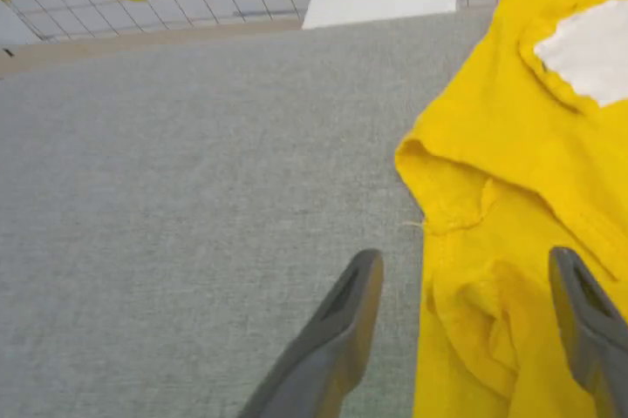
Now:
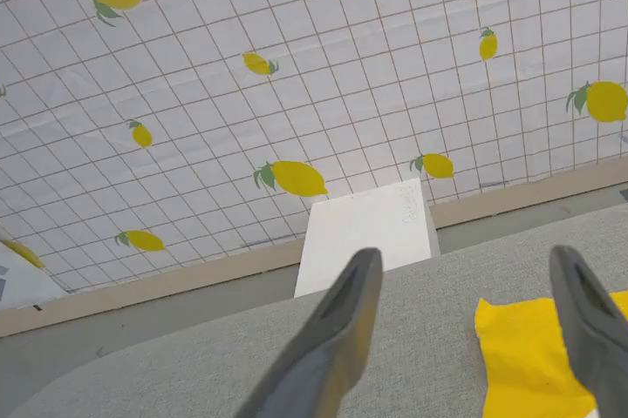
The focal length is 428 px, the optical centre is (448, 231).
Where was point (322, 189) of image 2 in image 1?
out of view
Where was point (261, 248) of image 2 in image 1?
[257, 21]
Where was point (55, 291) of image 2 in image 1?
[25, 34]
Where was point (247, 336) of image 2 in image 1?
[203, 64]
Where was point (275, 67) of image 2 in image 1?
out of view
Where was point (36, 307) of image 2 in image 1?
[7, 52]
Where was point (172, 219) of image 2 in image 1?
out of view
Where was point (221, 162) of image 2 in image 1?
out of view
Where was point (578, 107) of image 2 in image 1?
out of view
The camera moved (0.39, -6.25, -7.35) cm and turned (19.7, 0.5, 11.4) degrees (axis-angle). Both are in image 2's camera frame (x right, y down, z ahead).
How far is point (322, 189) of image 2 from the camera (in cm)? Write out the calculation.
Same point in image 1: out of view, so can't triangulate
Estimated depth ≈ 82.6 cm
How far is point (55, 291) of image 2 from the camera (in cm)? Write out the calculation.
Same point in image 1: (25, 34)
Lens distortion: too large to triangulate
Estimated depth ≈ 89.4 cm
